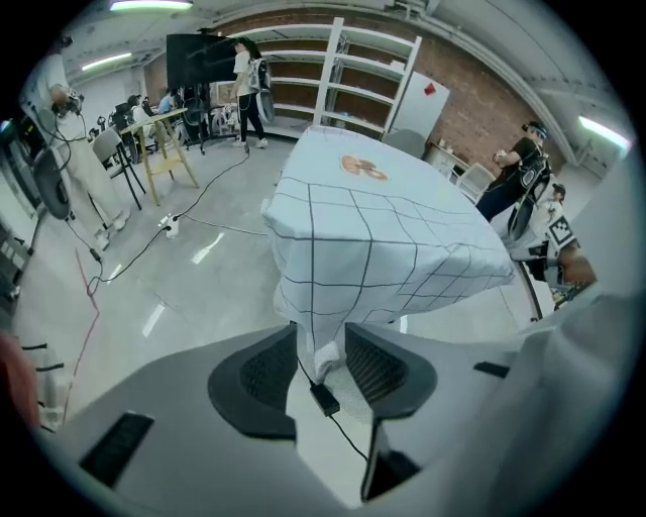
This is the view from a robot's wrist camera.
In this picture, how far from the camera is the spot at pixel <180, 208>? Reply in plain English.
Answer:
Approximately 98.5 cm.
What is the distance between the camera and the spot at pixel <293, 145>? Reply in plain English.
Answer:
Approximately 208.0 cm.
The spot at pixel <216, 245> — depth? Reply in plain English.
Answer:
89.1 cm or so.
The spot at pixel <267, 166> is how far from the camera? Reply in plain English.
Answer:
I'd say 156.0 cm.
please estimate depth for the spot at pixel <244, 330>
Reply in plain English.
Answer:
66.7 cm or so.
